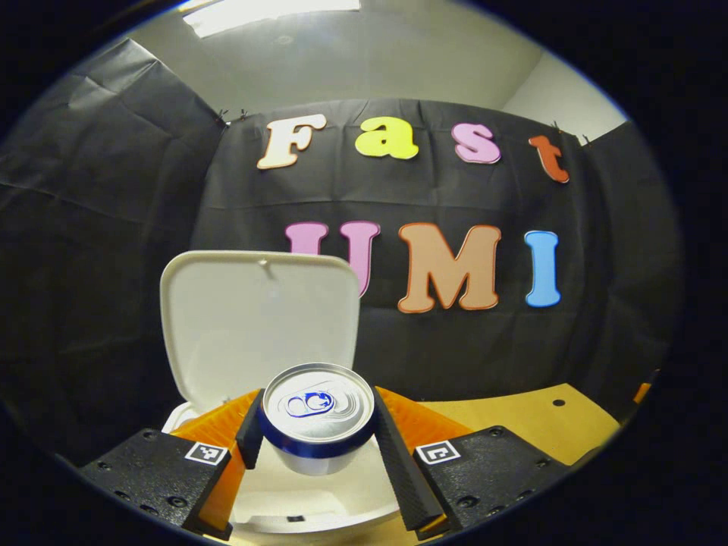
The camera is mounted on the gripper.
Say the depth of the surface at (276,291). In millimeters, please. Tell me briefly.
Around 216 millimetres.
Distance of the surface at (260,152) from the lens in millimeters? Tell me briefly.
793 millimetres.
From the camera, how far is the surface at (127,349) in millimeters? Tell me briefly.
389 millimetres or so.
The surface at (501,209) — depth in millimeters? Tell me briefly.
Somewhere near 694 millimetres.
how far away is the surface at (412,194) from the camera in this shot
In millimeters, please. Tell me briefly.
742 millimetres from the camera.
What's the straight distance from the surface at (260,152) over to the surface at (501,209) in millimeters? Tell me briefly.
Around 935 millimetres, point to point.
